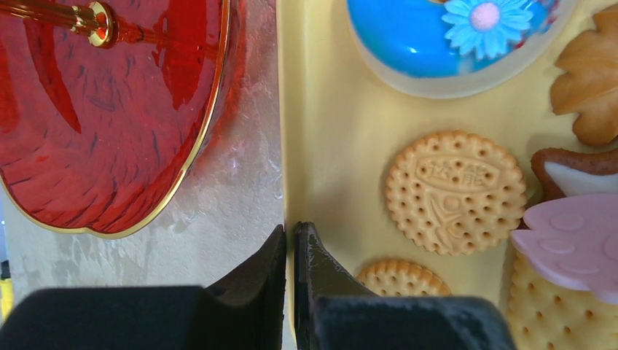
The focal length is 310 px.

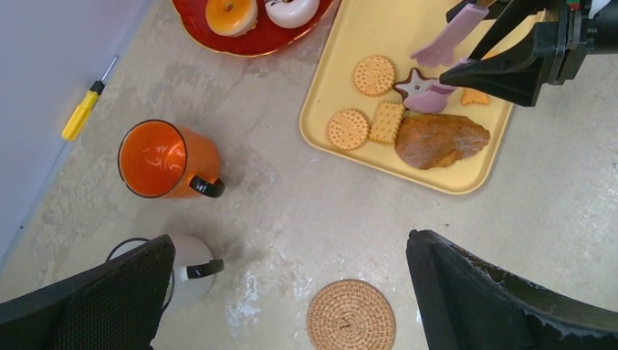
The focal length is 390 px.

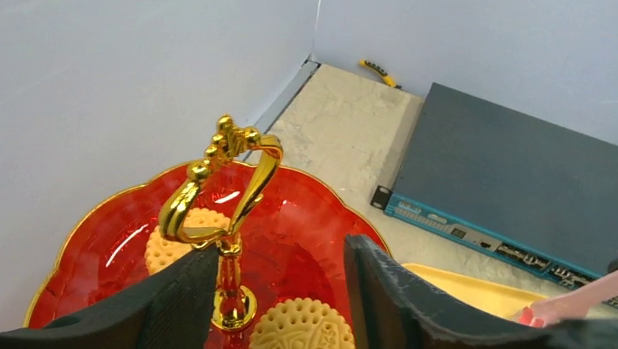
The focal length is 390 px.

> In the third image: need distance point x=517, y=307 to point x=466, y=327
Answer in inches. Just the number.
18.2
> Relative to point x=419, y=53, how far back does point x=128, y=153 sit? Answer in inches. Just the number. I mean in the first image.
3.5
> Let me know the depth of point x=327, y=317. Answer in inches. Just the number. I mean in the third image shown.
6.7
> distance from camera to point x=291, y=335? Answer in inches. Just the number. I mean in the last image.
6.4
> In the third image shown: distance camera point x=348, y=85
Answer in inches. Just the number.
28.3
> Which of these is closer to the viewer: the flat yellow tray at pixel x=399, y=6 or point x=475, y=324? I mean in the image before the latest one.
point x=475, y=324
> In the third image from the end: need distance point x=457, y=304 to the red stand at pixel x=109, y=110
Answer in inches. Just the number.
8.6
